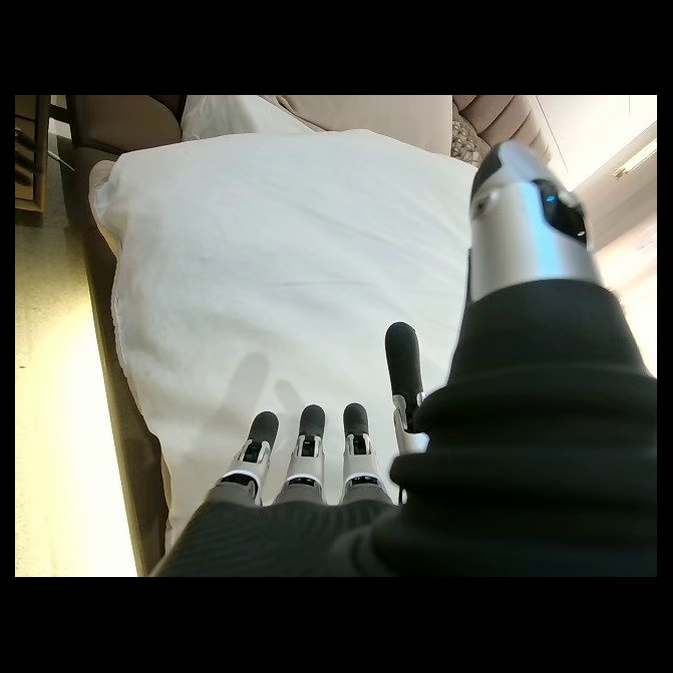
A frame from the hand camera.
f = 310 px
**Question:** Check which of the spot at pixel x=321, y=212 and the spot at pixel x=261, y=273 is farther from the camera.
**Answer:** spot at pixel x=321, y=212

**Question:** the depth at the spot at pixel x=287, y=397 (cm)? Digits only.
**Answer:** 22.0

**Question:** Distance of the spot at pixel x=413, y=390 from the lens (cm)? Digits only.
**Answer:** 11.2

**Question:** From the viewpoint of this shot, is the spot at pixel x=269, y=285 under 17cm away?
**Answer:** No.

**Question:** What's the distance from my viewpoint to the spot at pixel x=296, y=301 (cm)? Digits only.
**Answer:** 25.2

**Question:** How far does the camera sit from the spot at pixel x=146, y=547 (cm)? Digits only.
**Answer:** 28.1

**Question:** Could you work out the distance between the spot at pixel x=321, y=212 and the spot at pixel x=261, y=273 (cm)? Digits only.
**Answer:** 9.8

